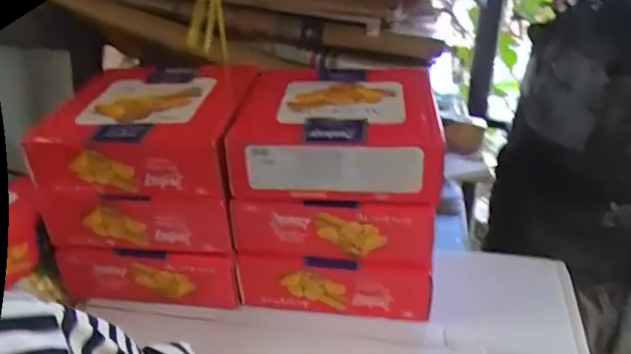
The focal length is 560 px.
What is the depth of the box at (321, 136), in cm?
81.0
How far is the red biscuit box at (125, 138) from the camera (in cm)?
84.2
